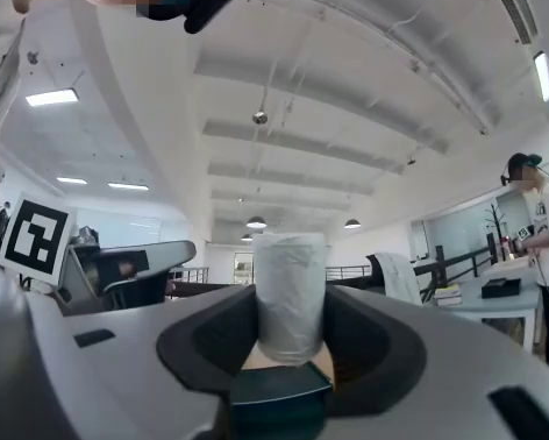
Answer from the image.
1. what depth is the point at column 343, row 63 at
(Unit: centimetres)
About 174.2 centimetres
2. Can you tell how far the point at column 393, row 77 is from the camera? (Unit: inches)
About 69.8 inches
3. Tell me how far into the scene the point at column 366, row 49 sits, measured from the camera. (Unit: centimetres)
About 146.1 centimetres
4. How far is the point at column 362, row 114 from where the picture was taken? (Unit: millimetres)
About 2456 millimetres
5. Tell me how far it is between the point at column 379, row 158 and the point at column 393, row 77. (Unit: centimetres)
About 259.2 centimetres
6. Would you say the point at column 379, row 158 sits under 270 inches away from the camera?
Yep
